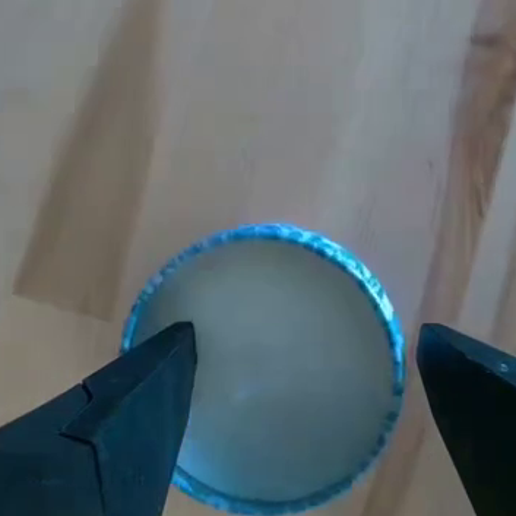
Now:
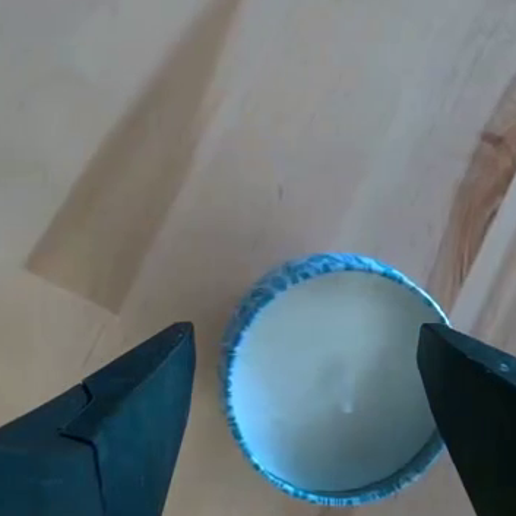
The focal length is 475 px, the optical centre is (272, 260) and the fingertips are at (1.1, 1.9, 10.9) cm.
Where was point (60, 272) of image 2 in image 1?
[47, 291]
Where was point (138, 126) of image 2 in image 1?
[90, 130]
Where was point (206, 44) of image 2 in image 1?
[142, 28]
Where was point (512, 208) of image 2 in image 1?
out of view
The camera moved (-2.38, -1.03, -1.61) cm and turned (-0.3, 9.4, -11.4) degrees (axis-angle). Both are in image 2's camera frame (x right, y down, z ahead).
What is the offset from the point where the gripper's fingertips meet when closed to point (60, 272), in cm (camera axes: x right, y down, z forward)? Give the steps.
In image 1: (47, 291)
Lens distortion: small
Corrected for the turn = (47, 291) rotated by (0.3, -9.4, 11.4) degrees = (-59, 234)
Parallax in x = -59 - 60 = -119 px
Pixels from centre = -59 - 272 = -331 px
Depth = (focal length × move right - pixels from centre × move ahead) / parallax = (475 × (-2.38) - (-331) × (-1.61)) / (-119) = (-1130.5 - 532.91) / (-119) = -1663.41 / (-119) = 14.0 cm
Right of the camera = (x - centre x) × depth / focal length = (60 - 272) × 14.0 / 475 = -6.2 cm
Down from the camera = (y - centre y) × depth / focal length = (272 - 260) × 14.0 / 475 = 0.4 cm
Offset = (right, down, depth) - fingertips = (-6.2, 0.4, 14.0) - (1.1, 1.9, 10.9) = (-7.3, -1.5, 3.1) cm
Between the fingers? no
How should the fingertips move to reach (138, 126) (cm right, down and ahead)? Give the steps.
In image 1: (90, 130)
Lens distortion: small
Corrected for the turn = (90, 130) rotated by (0.3, -9.4, 11.4) degrees = (27, 73)
Parallax in x = 27 - 138 = -111 px
Pixels from centre = 27 - 272 = -245 px
Depth = (focal length × move right - pixels from centre × move ahead) / parallax = (475 × (-2.38) - (-245) × (-1.61)) / (-111) = (-1130.5 - 394.45) / (-111) = -1524.95 / (-111) = 13.7 cm
Right of the camera = (x - centre x) × depth / focal length = (138 - 272) × 13.7 / 475 = -3.9 cm
Down from the camera = (y - centre y) × depth / focal length = (126 - 260) × 13.7 / 475 = -3.9 cm
Offset = (right, down, depth) - fingertips = (-3.9, -3.9, 13.7) - (1.1, 1.9, 10.9) = (-5.0, -5.8, 2.8) cm
Between the fingers? no
